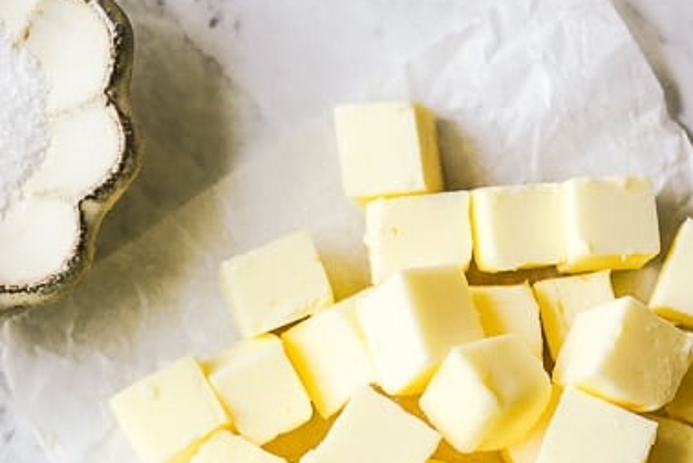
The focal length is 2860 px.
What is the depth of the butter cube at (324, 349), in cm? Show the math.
Endpoints: (297, 323), (340, 410)
Actual size ≈ 2.1 cm
Size in pixels = √((340 - 297)² + (410 - 323)²) = 97 px
Depth = focal length · actual size / size in pixels = 2860 · 2.1 / 97 = 61.9 cm
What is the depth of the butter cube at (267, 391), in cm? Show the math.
Endpoints: (240, 342), (289, 435)
Actual size ≈ 2.2 cm
Size in pixels = √((289 - 240)² + (435 - 342)²) = 105 px
Depth = focal length · actual size / size in pixels = 2860 · 2.2 / 105 = 59.9 cm
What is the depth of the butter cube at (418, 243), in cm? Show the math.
Endpoints: (364, 237), (472, 238)
Actual size ≈ 2.3 cm
Size in pixels = √((472 - 364)² + (238 - 237)²) = 108 px
Depth = focal length · actual size / size in pixels = 2860 · 2.3 / 108 = 60.9 cm
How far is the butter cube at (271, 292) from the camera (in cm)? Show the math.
Endpoints: (228, 305), (324, 265)
Actual size ≈ 2.2 cm
Size in pixels = √((324 - 228)² + (305 - 265)²) = 104 px
Depth = focal length · actual size / size in pixels = 2860 · 2.2 / 104 = 60.5 cm
